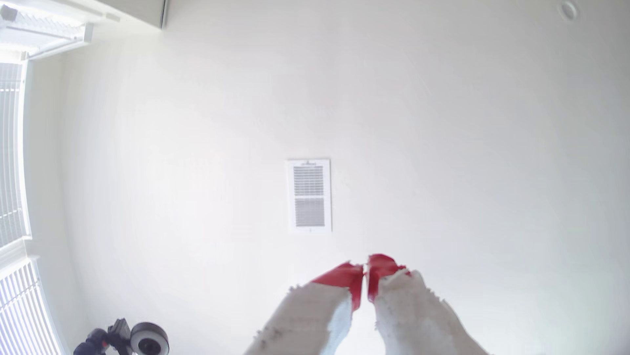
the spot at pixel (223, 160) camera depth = 159 centimeters.
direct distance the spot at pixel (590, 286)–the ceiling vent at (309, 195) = 153 centimeters.
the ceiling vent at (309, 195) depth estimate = 163 centimeters.
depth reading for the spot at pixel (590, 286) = 164 centimeters.
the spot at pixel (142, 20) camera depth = 125 centimeters.
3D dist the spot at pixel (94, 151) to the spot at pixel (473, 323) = 199 centimeters.
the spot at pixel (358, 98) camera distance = 150 centimeters.
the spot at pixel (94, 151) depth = 162 centimeters.
